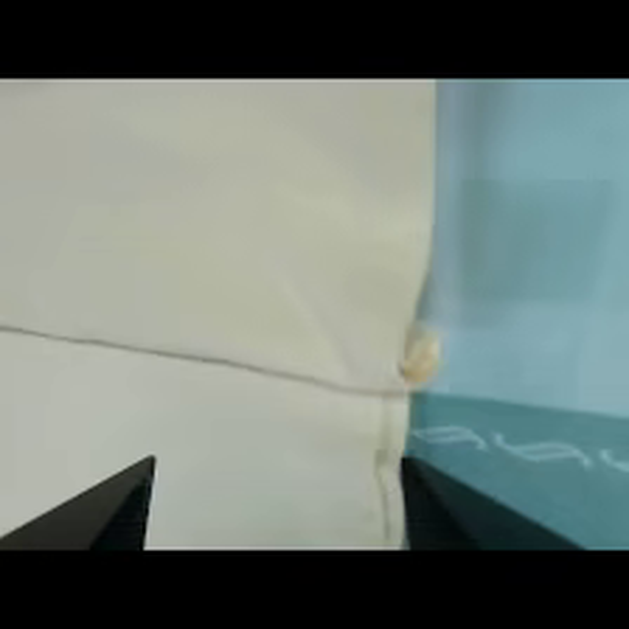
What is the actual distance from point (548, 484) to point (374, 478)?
71 mm

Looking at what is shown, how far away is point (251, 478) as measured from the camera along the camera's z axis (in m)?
0.314

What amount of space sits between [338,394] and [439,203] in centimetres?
9.0

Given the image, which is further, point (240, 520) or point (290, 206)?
point (240, 520)

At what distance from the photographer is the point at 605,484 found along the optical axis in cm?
23.4

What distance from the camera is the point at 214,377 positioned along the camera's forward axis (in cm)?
28.7

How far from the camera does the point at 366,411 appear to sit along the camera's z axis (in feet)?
0.865

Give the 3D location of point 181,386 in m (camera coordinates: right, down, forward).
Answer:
(-0.043, 0.017, 0.299)

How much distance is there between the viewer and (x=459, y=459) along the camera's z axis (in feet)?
0.847

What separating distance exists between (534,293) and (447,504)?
87 mm

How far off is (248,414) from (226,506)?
0.067 meters

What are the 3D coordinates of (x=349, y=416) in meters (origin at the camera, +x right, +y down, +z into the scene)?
(0.032, 0.028, 0.268)

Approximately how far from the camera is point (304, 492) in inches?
11.96

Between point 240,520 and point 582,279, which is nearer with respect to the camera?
point 582,279

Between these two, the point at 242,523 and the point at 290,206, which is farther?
the point at 242,523

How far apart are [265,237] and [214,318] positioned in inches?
1.77

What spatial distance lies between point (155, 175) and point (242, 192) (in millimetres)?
37

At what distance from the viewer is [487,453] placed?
0.823 ft

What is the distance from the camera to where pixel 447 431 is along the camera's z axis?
253 millimetres

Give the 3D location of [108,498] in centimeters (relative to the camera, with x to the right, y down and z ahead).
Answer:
(-4.1, 3.7, 15.9)

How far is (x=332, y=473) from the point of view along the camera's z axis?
290 mm
